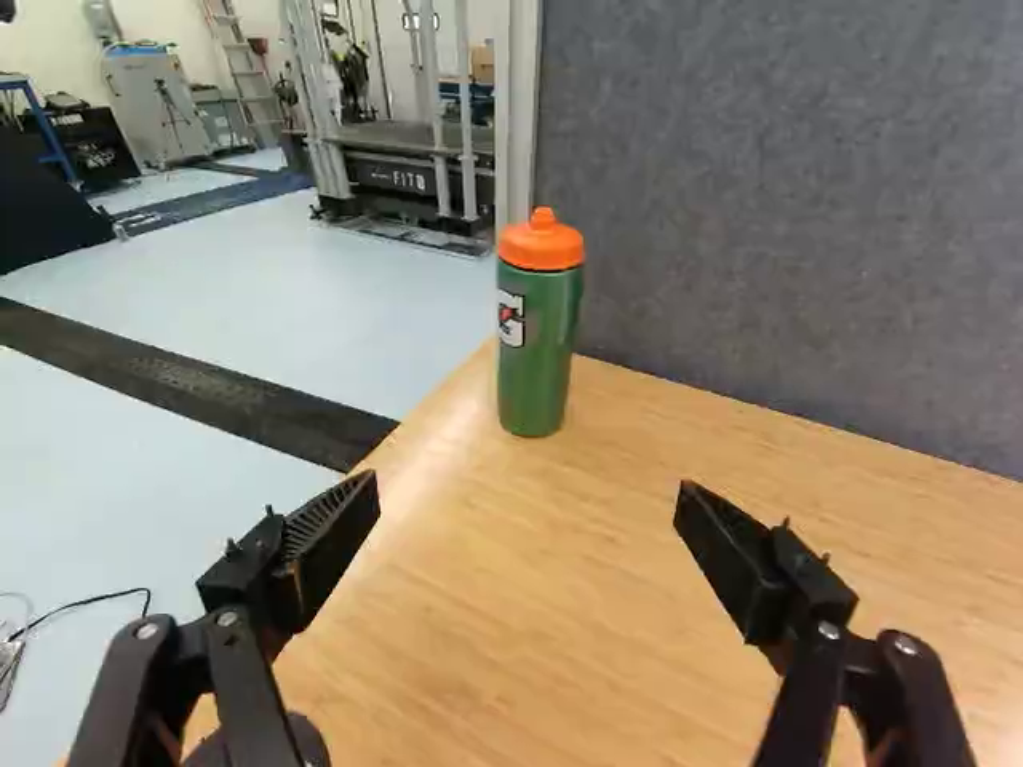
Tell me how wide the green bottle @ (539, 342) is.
That'd be about 6.9 cm.

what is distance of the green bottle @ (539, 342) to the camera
33.7 cm, roughly.

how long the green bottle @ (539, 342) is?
My estimate is 22.4 cm.

